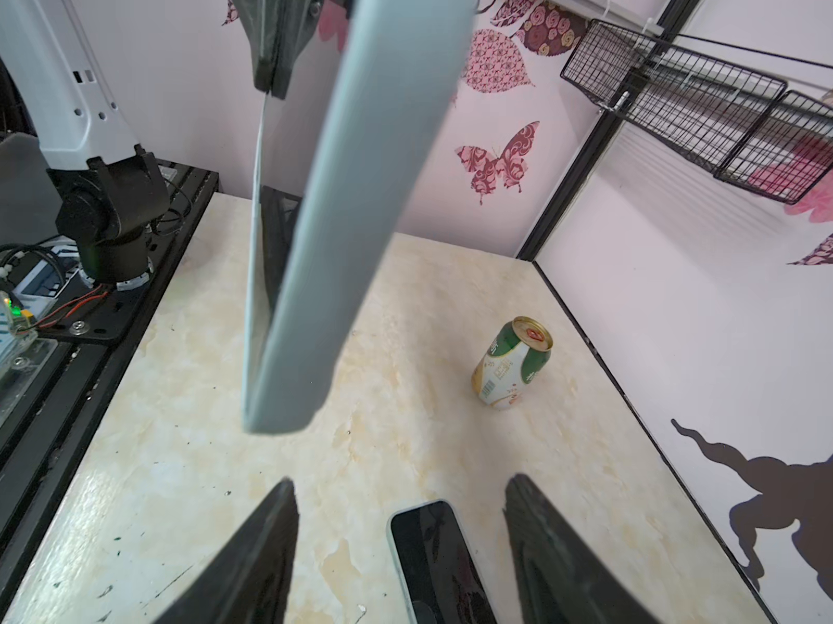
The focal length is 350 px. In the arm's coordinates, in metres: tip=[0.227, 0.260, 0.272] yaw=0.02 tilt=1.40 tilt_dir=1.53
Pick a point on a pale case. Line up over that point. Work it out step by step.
Pale case: pixel (429, 562)
Where the gripper would land: below the image
Error right in the image ≈ 0.118 m
Error up in the image ≈ 0.075 m
Image right, in the arm's axes = (cos(yaw), sin(yaw)) = (cos(0.02), sin(0.02)) = (1.000, 0.020)
Image up, in the arm's axes = (-sin(yaw), cos(yaw)) = (-0.020, 1.000)
Move = error right * image right + error up * image up = 0.118 * (1.000, 0.020) + 0.075 * (-0.020, 1.000) = (0.116, 0.077) m
Goal = tip + move = (0.227, 0.260) + (0.116, 0.077) = (0.343, 0.337) m
Distance to move = sqrt(0.116^2 + 0.077^2) = 0.139 m
Lined up already (within 0.02 m)? 0.139 >= 0.02, so no
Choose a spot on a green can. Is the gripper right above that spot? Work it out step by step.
Green can: pixel (512, 361)
Where the gripper would land: below the image
Error right in the image ≈ 0.200 m
Error up in the image ≈ 0.255 m
Image right, in the arm's axes = (cos(yaw), sin(yaw)) = (cos(0.02), sin(0.02)) = (1.000, 0.020)
Image up, in the arm's axes = (-sin(yaw), cos(yaw)) = (-0.020, 1.000)
Move = error right * image right + error up * image up = 0.200 * (1.000, 0.020) + 0.255 * (-0.020, 1.000) = (0.195, 0.259) m
Goal = tip + move = (0.227, 0.260) + (0.195, 0.259) = (0.422, 0.519) m
Distance to move = sqrt(0.195^2 + 0.259^2) = 0.324 m
Lined up (within 0.02 m)? 0.324 >= 0.02, so no
